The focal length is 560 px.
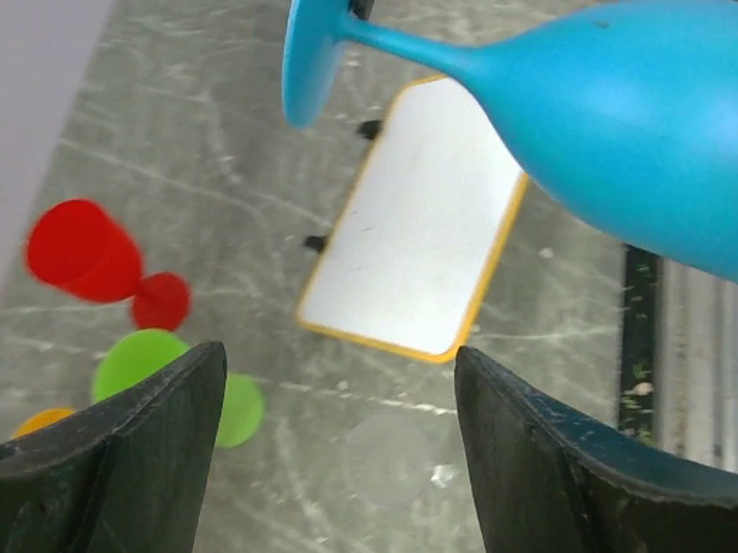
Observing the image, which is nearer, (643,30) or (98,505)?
(98,505)

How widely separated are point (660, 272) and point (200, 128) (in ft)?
1.80

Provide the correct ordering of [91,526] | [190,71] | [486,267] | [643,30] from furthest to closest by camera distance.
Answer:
[190,71] → [486,267] → [643,30] → [91,526]

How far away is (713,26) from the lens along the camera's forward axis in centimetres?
15.3

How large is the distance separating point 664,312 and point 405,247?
0.26 m

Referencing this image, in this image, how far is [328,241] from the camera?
1.914ft

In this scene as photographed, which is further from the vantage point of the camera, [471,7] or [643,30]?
[471,7]

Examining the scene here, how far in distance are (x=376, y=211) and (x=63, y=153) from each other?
459 mm

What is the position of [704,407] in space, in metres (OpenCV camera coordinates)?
(0.295, 0.116, 0.495)

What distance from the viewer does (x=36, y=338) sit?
63.0cm

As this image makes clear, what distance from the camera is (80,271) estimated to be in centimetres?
51.8

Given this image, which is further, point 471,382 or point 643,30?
point 643,30

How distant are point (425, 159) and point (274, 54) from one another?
305mm

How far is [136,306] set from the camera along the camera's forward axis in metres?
0.62

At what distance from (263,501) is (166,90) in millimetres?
535

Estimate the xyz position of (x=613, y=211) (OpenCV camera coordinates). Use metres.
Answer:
(0.076, -0.020, 0.176)

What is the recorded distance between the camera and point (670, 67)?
0.498ft

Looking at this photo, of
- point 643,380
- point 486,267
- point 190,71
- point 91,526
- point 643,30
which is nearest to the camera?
point 91,526

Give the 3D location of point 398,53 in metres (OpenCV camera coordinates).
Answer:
(0.010, -0.076, 0.191)

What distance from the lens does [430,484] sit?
1.664 ft

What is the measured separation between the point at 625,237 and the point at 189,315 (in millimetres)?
511

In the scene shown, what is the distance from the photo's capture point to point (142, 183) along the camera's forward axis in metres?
0.68

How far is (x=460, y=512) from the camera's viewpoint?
49.5 centimetres
